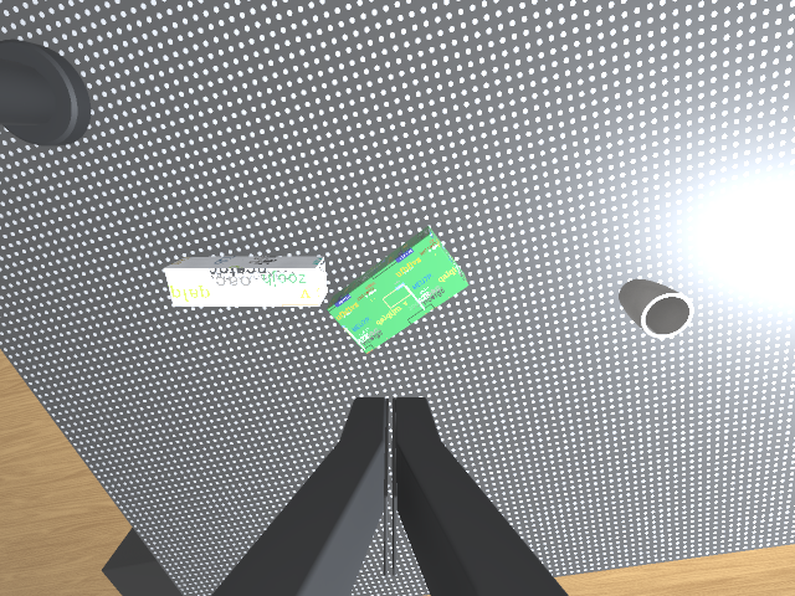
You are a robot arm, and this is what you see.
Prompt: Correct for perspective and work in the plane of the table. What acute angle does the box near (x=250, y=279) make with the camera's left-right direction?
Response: 1°

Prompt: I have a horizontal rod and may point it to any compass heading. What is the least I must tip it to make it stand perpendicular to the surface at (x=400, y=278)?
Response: 90°

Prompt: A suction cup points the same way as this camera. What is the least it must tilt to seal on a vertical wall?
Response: 68°

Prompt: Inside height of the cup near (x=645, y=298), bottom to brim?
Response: 2 in

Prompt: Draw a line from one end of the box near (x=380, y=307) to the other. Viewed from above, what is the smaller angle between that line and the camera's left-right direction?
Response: 38°

